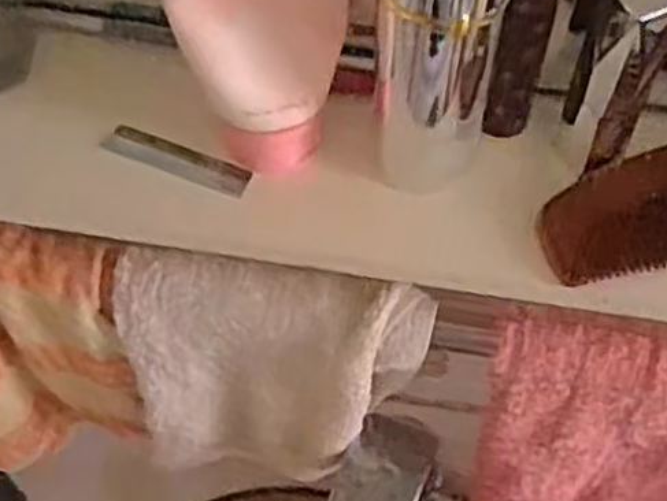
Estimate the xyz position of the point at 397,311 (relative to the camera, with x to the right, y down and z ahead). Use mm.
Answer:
(28, 26, 404)

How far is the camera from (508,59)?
334 mm

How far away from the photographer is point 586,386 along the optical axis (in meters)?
0.403

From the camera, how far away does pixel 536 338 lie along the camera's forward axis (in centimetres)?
39.7

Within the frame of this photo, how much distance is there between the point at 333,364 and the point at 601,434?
0.133 meters

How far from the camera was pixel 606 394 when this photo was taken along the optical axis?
0.405m

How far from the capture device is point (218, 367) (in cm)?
44.7

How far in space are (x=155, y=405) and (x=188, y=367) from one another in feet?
0.117

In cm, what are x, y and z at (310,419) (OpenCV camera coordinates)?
(-1.0, 8.0, 44.6)

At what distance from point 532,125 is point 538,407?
132 millimetres

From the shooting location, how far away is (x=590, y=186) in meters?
0.343

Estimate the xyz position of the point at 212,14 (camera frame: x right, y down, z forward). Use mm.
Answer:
(-37, -74, 307)

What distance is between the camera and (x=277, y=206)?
1.201 feet

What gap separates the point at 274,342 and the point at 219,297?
31 millimetres

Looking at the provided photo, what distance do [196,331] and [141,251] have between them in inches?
1.66

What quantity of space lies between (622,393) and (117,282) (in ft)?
0.726

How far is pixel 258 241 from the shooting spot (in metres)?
0.374

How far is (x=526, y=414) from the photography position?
42.9 centimetres
